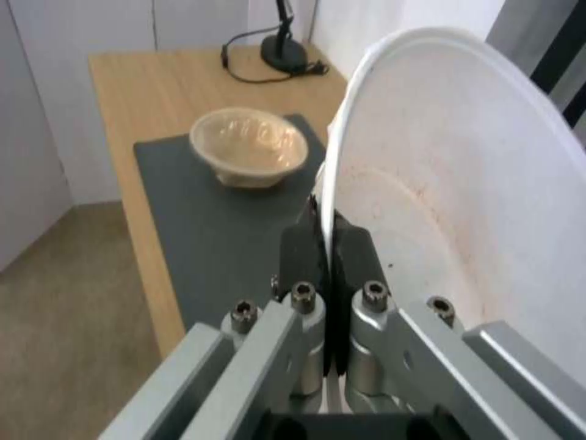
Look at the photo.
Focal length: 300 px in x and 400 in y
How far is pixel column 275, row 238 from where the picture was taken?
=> 52.4 centimetres
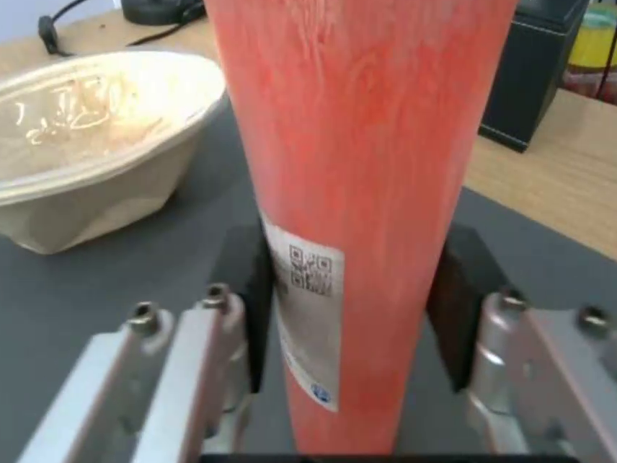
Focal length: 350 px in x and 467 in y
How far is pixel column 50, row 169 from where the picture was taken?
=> 26.8 centimetres
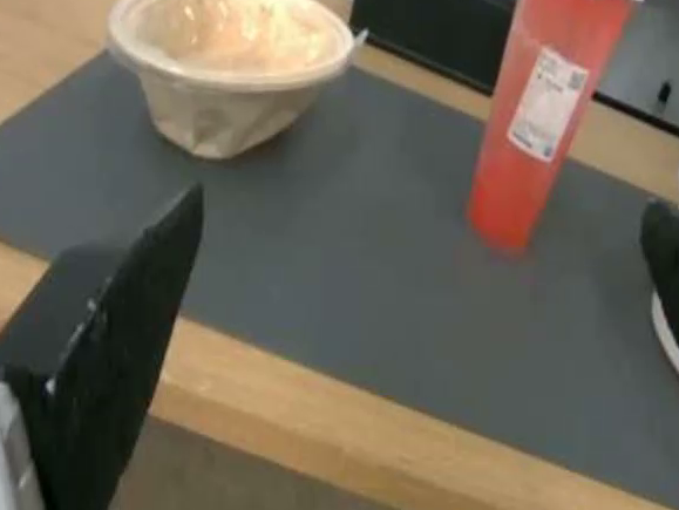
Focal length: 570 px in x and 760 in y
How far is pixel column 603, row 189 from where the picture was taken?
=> 60.2 centimetres
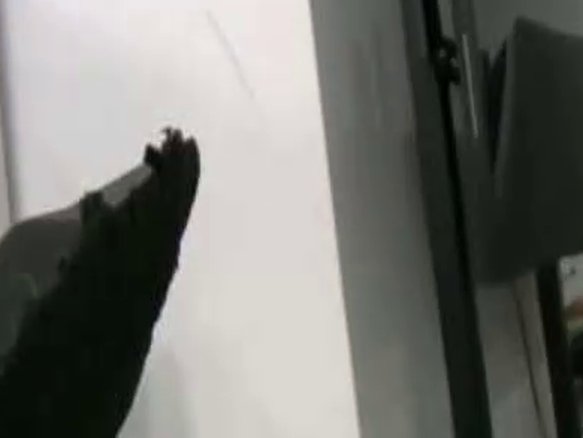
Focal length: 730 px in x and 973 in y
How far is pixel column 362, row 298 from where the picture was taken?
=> 92.6 centimetres
